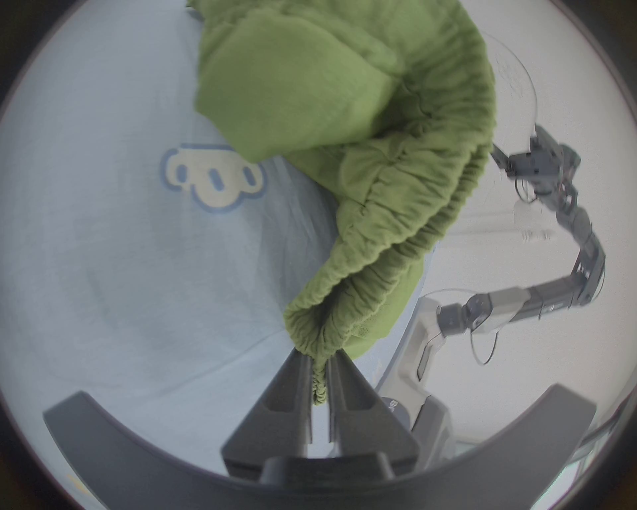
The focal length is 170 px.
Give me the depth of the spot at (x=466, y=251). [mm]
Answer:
632 millimetres
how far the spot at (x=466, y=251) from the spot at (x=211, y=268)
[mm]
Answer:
917 millimetres
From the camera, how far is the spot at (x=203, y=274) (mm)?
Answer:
68 millimetres
